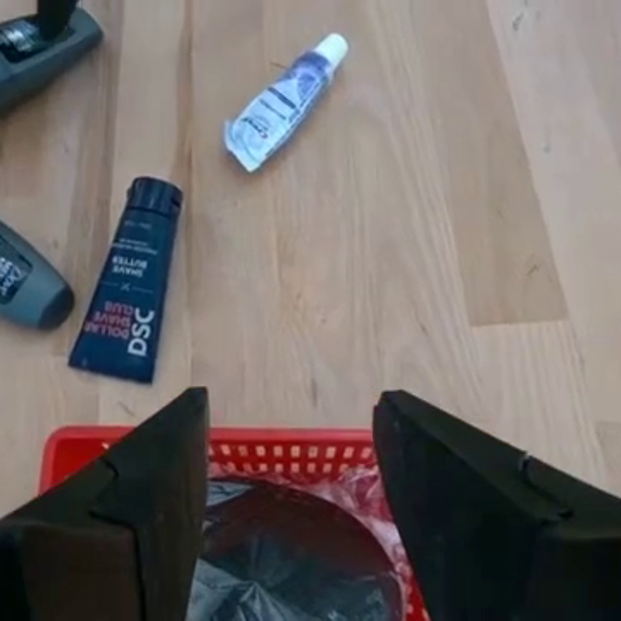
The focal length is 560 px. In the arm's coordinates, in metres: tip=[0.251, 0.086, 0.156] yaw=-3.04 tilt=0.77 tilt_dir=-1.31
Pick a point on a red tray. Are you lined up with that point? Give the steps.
Red tray: pixel (250, 463)
Spot straight below the gripper: (309, 482)
Error right in the picture ≈ -0.022 m
Error up in the picture ≈ 0.006 m
Picture right, in the arm's axes = (cos(yaw), sin(yaw)) = (cos(-3.04), sin(-3.04)) = (-0.995, -0.101)
Picture up, in the arm's axes = (-sin(yaw), cos(yaw)) = (0.101, -0.995)
Move = error right × picture right + error up × picture up = -0.022 × (-0.995, -0.101) + 0.006 × (0.101, -0.995) = (0.022, -0.004) m
New position = tip + move = (0.251, 0.086) + (0.022, -0.004) = (0.273, 0.082) m
Distance to move = √(0.022² + (-0.004)²) = 0.022 m
Lined up (within 0.02 m)? 0.022 ≥ 0.02, so no
